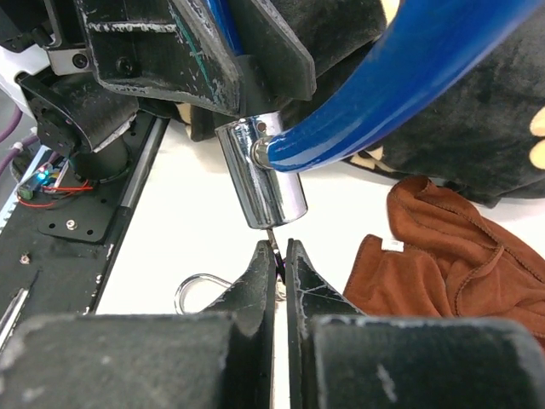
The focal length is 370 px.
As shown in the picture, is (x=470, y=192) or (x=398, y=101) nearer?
(x=398, y=101)

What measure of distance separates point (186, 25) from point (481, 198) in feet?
1.535

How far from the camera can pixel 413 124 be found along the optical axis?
40.8cm

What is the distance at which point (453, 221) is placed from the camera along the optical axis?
0.455m

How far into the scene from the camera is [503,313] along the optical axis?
0.394 meters

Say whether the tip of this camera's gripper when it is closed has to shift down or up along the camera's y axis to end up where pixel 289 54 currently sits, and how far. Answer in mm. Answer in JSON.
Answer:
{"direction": "up", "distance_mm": 66}

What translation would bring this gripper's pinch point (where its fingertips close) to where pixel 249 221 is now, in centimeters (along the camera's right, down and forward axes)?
(-1.2, -1.1, -1.8)

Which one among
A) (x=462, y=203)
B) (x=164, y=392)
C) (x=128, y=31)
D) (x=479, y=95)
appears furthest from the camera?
(x=462, y=203)

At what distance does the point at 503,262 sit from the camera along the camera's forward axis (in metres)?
0.417

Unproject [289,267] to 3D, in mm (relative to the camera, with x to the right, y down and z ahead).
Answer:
(5, 19, 110)

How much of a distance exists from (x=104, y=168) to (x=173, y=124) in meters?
0.123

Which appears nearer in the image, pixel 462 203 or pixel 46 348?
pixel 46 348

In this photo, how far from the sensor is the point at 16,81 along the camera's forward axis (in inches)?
12.37

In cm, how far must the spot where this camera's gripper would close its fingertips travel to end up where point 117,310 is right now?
28.6

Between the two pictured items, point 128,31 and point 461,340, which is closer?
point 461,340

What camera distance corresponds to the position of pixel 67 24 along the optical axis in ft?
0.506

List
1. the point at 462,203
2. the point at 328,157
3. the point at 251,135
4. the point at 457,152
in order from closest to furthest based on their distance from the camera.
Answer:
the point at 328,157 → the point at 251,135 → the point at 457,152 → the point at 462,203

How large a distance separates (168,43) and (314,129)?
0.260 ft

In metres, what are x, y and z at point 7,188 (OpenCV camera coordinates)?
(-0.299, -0.018, 0.425)

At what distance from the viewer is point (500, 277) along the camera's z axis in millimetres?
407

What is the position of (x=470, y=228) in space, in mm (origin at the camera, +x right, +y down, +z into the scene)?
(250, 31, 453)

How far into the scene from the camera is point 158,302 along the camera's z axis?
0.379 metres

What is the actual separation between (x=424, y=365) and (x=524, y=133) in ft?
1.491

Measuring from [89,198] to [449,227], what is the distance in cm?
42.8

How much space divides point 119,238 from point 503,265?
1.439ft

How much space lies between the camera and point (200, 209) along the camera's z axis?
0.438 metres

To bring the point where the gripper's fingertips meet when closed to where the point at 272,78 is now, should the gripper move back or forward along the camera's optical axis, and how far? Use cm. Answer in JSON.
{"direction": "back", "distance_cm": 2.3}
